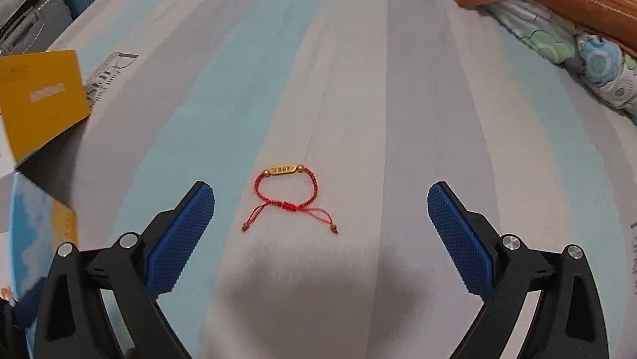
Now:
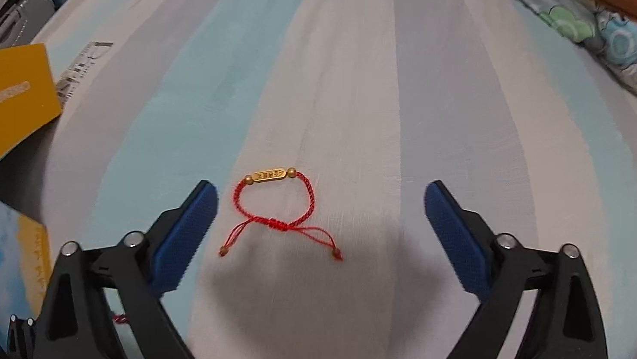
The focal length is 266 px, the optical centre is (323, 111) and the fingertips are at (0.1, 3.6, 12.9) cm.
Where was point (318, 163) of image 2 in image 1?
[322, 161]
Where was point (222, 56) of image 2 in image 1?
[241, 74]
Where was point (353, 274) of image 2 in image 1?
[347, 246]
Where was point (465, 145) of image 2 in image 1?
[440, 152]
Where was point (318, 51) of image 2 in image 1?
[323, 72]
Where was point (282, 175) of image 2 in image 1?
[292, 170]
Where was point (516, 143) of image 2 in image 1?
[484, 152]
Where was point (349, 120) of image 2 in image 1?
[346, 130]
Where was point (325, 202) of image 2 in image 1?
[326, 190]
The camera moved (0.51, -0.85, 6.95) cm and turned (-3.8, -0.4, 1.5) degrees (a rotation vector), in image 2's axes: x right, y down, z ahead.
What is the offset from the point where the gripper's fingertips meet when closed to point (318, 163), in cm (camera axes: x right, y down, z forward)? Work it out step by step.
Match in image 1: (322, 161)
Lens distortion: small
Corrected for the turn = (322, 161) rotated by (3.8, 0.4, -1.5) degrees = (325, 143)
Disparity in y = 143 − 163 = -20 px
Pixels from centre = 143 − 111 = 32 px
Depth = (focal length × move down − pixels from centre × move ahead) / disparity = (266 × (-0.85) − 32 × 6.95) / (-20) = (-226.1 − 222.4) / (-20) = -448.5 / (-20) = 22.4 cm
Right of the camera = (x − centre x) × depth / focal length = (318 − 323) × 22.4 / 266 = -0.4 cm
Down from the camera = (y − centre y) × depth / focal length = (163 − 111) × 22.4 / 266 = 4.4 cm
Offset = (right, down, depth) − fingertips = (-0.4, 4.4, 22.4) − (0.1, 3.6, 12.9) = (-0.5, 0.8, 9.5) cm
Would closing now pinch that exact spot? no
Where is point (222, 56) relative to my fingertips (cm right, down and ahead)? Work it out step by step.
Match in image 1: (241, 74)
Lens distortion: too large to triangulate
Estimated depth ≈ 32.0 cm
Right of the camera ≈ -13.0 cm
Down from the camera ≈ -7.1 cm
Offset = (right, down, depth) − fingertips = (-13.0, -7.1, 32.0) − (0.1, 3.6, 12.9) = (-13.1, -10.7, 19.1) cm
Would closing now pinch that exact spot? no
